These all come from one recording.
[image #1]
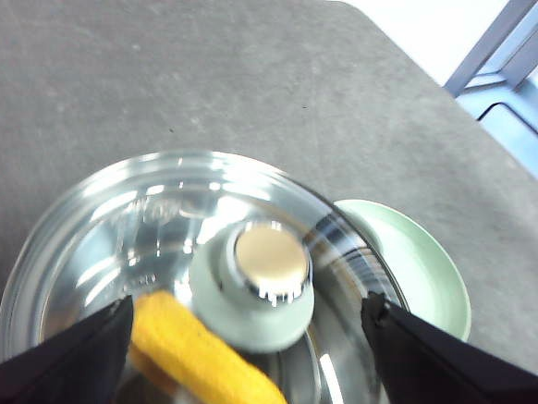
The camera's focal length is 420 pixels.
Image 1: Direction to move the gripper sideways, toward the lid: left.
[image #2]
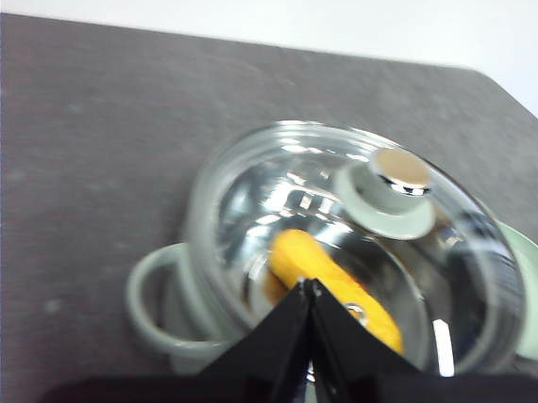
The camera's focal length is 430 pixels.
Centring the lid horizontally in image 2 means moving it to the left.
